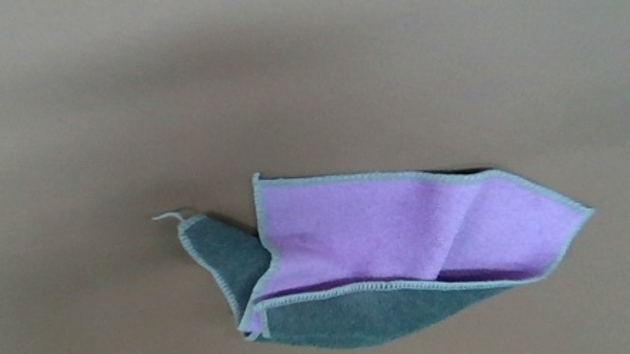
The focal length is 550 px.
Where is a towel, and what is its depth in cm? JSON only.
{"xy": [365, 259], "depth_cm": 38.6}
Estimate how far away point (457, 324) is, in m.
0.409
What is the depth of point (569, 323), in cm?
40.4
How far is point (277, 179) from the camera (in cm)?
36.5
